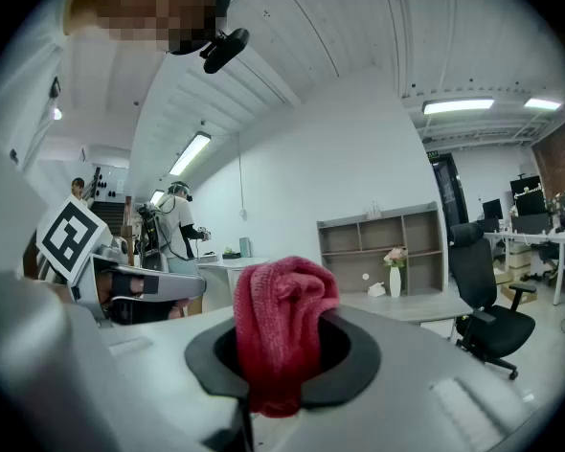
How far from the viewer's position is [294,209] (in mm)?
1428

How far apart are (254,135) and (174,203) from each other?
4.525 ft

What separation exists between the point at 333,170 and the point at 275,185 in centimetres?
64.6

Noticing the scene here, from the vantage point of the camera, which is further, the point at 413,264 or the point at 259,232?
the point at 259,232

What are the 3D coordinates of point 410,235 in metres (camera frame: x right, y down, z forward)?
(0.942, 0.068, 0.857)

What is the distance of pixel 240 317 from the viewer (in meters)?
0.066

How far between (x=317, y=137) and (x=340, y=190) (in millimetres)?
612

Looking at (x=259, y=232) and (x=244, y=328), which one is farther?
(x=259, y=232)

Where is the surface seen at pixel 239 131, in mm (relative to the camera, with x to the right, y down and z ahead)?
(-669, -1471, 1984)

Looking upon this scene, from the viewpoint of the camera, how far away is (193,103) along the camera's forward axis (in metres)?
1.284

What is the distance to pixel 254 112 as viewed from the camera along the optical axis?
1674mm

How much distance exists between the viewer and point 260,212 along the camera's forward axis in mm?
1669

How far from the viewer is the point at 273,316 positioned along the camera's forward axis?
0.066 meters

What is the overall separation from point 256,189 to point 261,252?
2.502 ft

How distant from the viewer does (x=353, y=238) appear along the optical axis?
3.628 ft

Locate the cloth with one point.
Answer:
(281, 318)

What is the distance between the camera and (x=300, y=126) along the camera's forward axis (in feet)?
4.627
